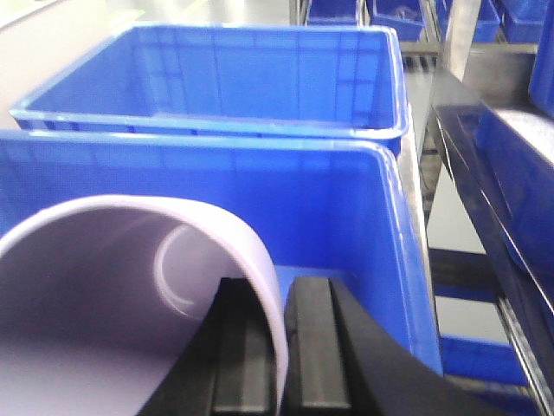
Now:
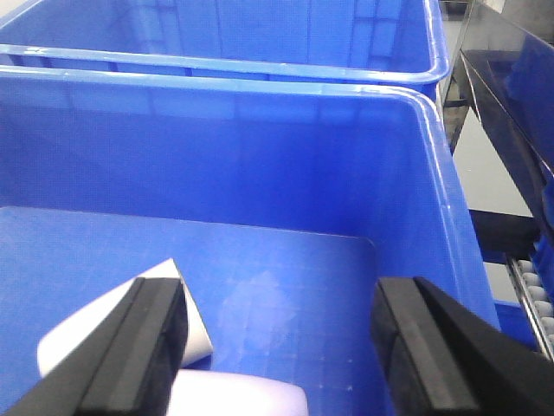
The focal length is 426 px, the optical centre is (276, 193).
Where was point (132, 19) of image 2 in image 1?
[144, 85]
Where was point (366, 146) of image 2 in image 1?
[342, 191]
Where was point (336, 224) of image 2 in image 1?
[322, 259]
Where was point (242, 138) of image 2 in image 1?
[238, 185]
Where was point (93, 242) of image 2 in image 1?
hidden
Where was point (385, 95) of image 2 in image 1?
[353, 149]
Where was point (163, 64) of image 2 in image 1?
[172, 126]
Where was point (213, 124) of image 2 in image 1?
[213, 174]
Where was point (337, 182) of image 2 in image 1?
[320, 221]
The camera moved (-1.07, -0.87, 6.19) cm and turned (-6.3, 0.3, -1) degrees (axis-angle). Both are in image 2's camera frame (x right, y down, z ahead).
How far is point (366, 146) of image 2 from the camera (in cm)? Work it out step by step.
In image 1: (342, 191)
Lens distortion: small
With the camera's turn undone = (342, 191) rotated by (6.3, -0.3, 1) degrees = (341, 145)
Shift in x = 341 - 366 = -25 px
Pixels from centre = 341 - 276 = 65 px
Depth = (focal length * move right - pixels from centre * move ahead) / shift = (426 * (-1.07) - 65 * 6.19) / (-25) = (-455.82 - 402.35) / (-25) = -858.17 / (-25) = 34.3 cm
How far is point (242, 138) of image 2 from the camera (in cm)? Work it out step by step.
In image 1: (238, 185)
Lens distortion: small
With the camera's turn undone = (238, 185) rotated by (6.3, -0.3, 1) degrees = (236, 137)
Shift in x = 236 - 242 = -6 px, too small to triangulate
Depth by eye ≈ 35.3 cm
